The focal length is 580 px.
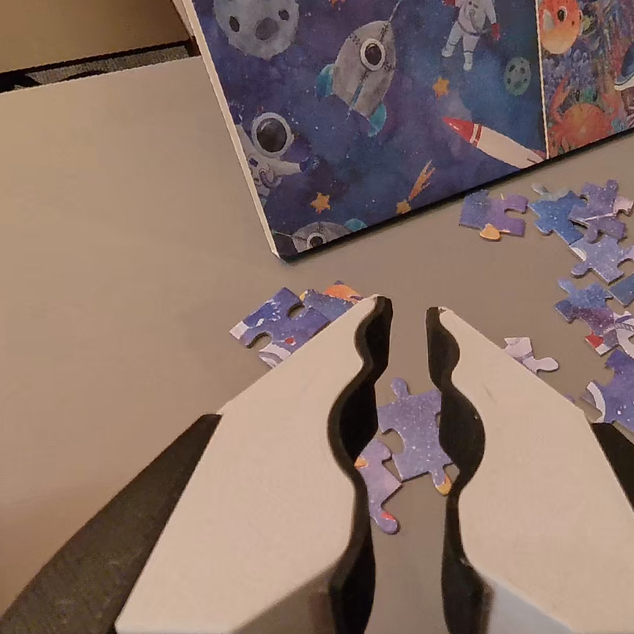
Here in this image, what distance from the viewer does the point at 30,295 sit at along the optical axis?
26.8cm

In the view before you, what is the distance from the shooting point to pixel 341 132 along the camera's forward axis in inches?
10.01

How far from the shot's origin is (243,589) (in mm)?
69

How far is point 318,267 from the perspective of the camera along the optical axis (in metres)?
0.267

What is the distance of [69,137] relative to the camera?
1.077ft

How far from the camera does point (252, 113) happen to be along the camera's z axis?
0.240 meters
